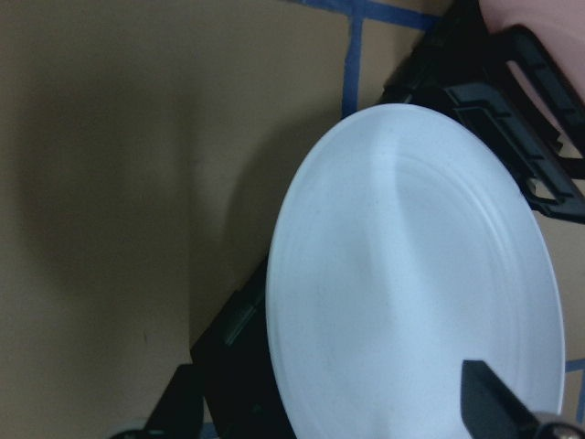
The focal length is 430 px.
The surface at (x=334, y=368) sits 0.216 metres from the camera.
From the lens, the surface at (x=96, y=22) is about 0.191 metres away.
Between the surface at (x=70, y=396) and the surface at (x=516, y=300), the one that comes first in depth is the surface at (x=70, y=396).
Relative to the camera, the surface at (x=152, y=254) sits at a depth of 0.219 metres.
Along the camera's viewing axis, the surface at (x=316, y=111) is 0.237 metres out.
